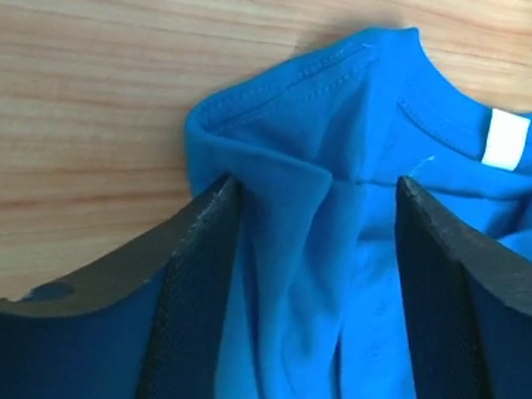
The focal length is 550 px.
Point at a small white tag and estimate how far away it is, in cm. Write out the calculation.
Pixel: (505, 137)
Opposite edges: (499, 167), (511, 113)
Size in pixels = √((511 − 499)² + (167 − 113)²) = 55 px
Real size ≈ 2.3 cm
Depth = focal length × real size ÷ size in pixels = 550 × 2.3 ÷ 55 = 23.0 cm
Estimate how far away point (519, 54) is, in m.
0.242
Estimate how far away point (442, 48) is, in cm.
21.0
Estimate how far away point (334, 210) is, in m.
0.161
